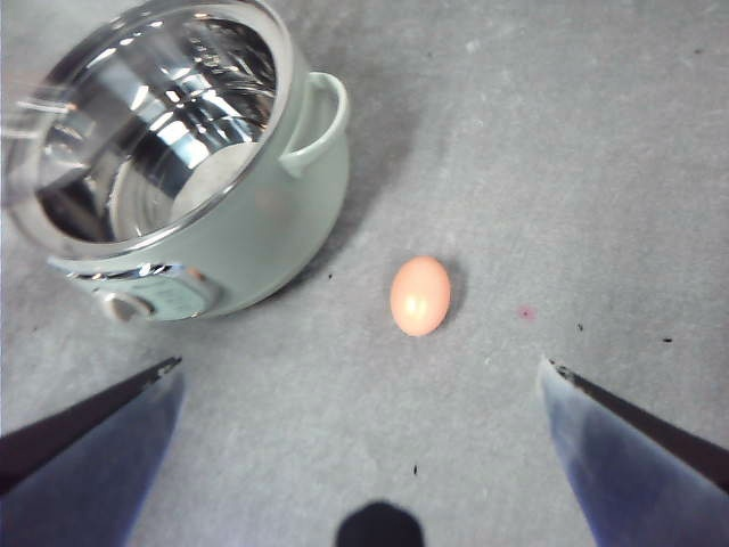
Does the end effector need a leftward or rightward shift to align with the round knob located at <120, 307>? Tell me briefly. -> Left, that's it.
Along the approach vector, what's the offset from the TCP to the round knob located at <120, 307>, in mm? A rough figure will do. Tell me briefly. -> Roughly 209 mm ahead of the tips.
Would the tool's pointing direction hit within 40 mm of the egg located at <422, 284>? True or false? -> false
How far should I advance the hand so its fingertips are level with the egg located at <422, 284>, in mm? A rough figure will do. Tell me briefly. -> About 217 mm.
